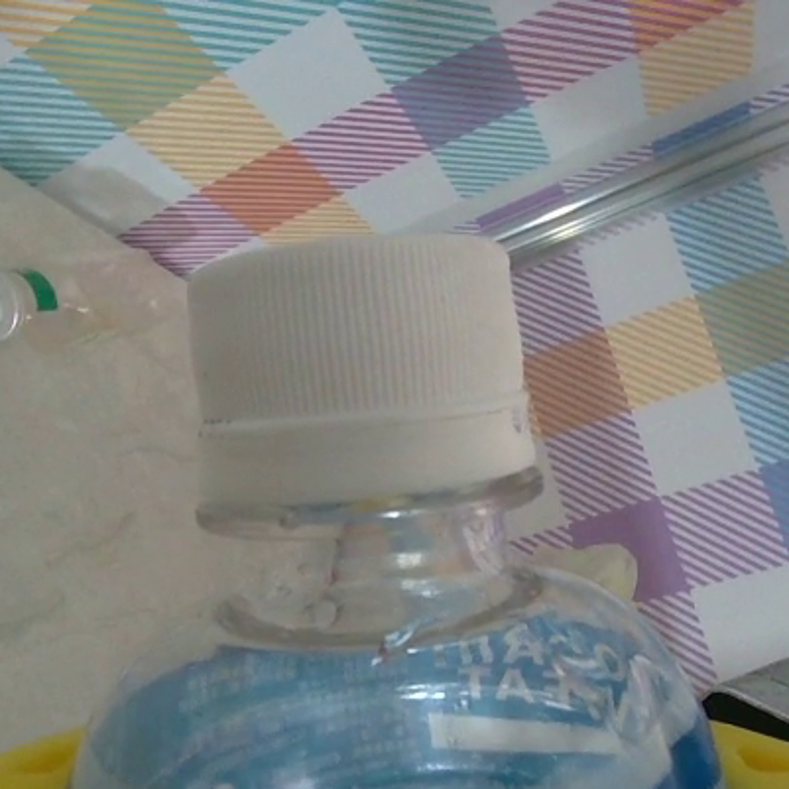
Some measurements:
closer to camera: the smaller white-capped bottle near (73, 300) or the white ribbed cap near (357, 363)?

The white ribbed cap, I think.

